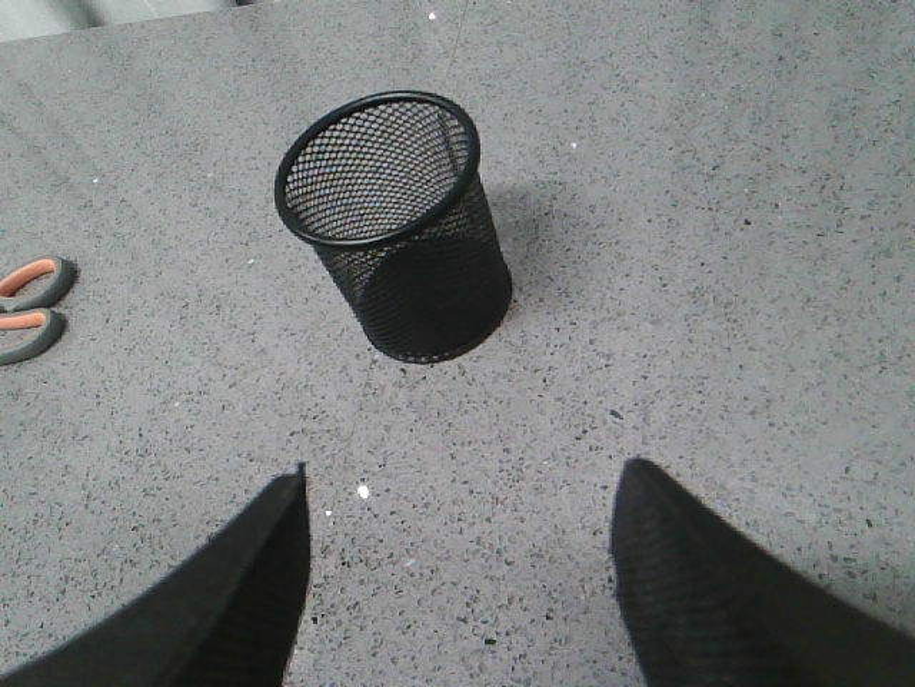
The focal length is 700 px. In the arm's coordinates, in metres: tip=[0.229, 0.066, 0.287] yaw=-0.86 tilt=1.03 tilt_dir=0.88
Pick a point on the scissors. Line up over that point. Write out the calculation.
Scissors: pixel (26, 311)
Going straight down, the gripper lands: below the image
Offset right in the image: about -0.314 m
Offset up in the image: about 0.229 m
Image right, in the arm's axes = (cos(yaw), sin(yaw)) = (cos(-0.86), sin(-0.86)) = (0.652, -0.758)
Image up, in the arm's axes = (-sin(yaw), cos(yaw)) = (0.758, 0.652)
Move = offset right * image right + offset up * image up = -0.314 * (0.652, -0.758) + 0.229 * (0.758, 0.652) = (-0.031, 0.387) m
Goal = tip + move = (0.229, 0.066) + (-0.031, 0.387) = (0.198, 0.453) m
Distance to move = sqrt((-0.031)^2 + 0.387^2) = 0.388 m
Already lined up (within 0.02 m)? 0.388 >= 0.02, so no
